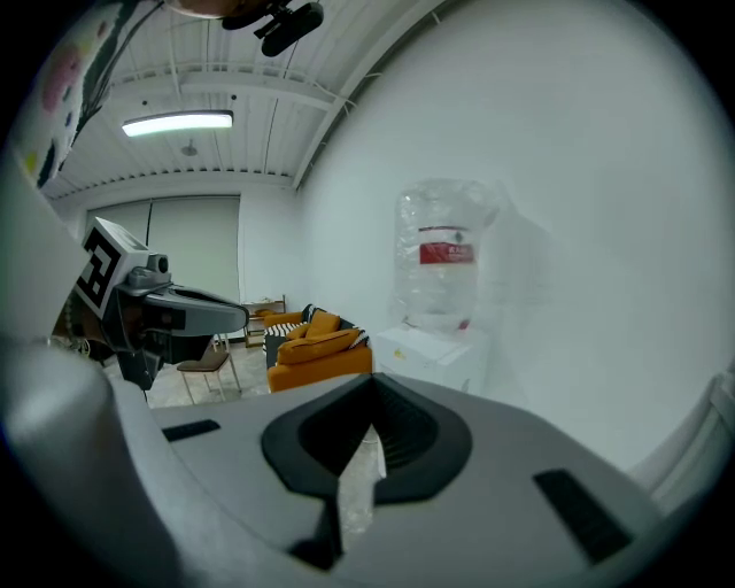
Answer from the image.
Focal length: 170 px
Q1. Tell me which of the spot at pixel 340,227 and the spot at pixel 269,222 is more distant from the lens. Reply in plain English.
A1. Of the spot at pixel 340,227 and the spot at pixel 269,222, the more remote from the camera is the spot at pixel 269,222.

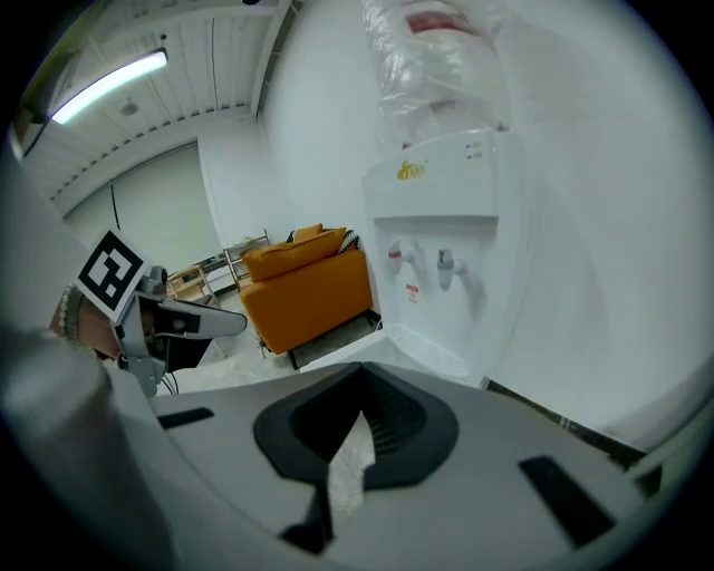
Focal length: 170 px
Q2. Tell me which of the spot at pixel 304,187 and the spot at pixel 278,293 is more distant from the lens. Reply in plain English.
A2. Of the spot at pixel 304,187 and the spot at pixel 278,293, the more remote from the camera is the spot at pixel 304,187.

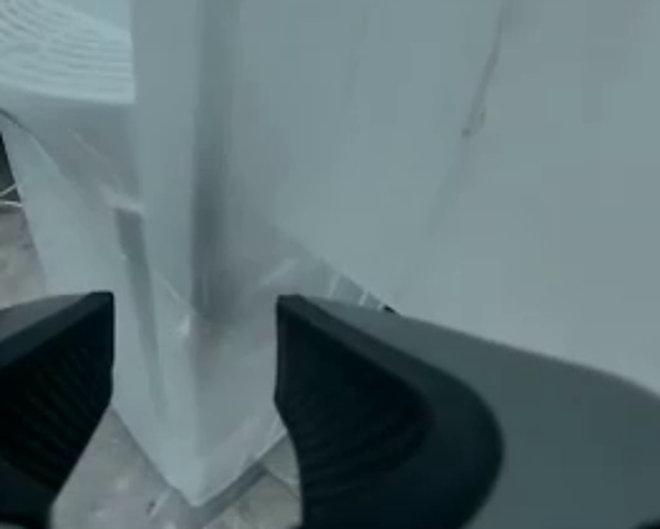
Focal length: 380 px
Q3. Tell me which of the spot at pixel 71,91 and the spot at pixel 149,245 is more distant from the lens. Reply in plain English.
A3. Of the spot at pixel 71,91 and the spot at pixel 149,245, the more remote from the camera is the spot at pixel 149,245.

